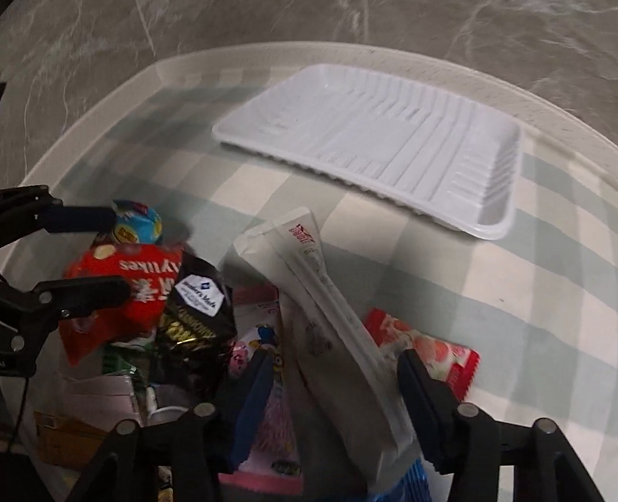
If I'm looking through this camera, how far away is the spot at 114,334? Give it in inches.
Answer:
About 4.8 in.
If I'm looking through this camera, how far away is the spot at 382,129? Give it in inches.
Answer:
About 10.2 in.
If I'm looking through this camera, how far away is the spot at 499,234? Give it in inches.
Answer:
About 6.1 in.
If I'm looking through this camera, how far away is the spot at 176,311? Give it in inches.
Answer:
About 4.4 in.
If I'm looking through this camera, how far away is the spot at 114,266? Give it in inches.
Answer:
About 5.0 in.
If I'm looking through this camera, how far away is the spot at 170,226? Give it in inches.
Answer:
About 8.5 in.
From this vantage point, how far off is the spot at 473,238? Give it in inches.
Answer:
Its depth is about 6.8 in.
Could you work out the distance between the spot at 176,311 and the spot at 114,334? Give it in inches.
Answer:
Roughly 2.1 in in a straight line.
